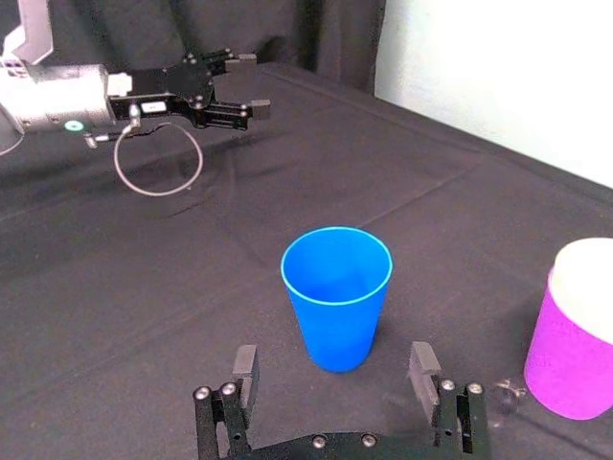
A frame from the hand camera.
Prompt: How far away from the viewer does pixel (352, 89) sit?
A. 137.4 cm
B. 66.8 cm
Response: B

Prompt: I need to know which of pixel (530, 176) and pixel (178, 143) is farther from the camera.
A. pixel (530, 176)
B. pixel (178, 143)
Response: B

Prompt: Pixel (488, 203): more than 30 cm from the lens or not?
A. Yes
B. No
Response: A

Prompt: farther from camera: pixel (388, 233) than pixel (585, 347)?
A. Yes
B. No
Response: A

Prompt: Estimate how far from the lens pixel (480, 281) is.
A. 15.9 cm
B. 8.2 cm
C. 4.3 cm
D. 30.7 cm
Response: D

